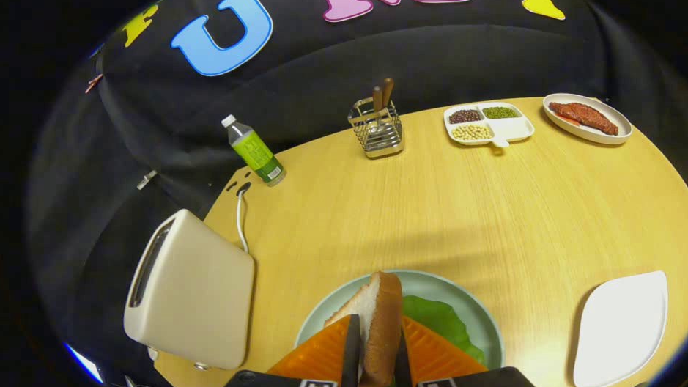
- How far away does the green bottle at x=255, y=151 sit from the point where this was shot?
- roughly 0.519 m
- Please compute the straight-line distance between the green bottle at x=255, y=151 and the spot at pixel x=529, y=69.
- roughly 0.741 m
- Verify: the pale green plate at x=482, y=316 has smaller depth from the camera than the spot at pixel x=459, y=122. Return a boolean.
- true
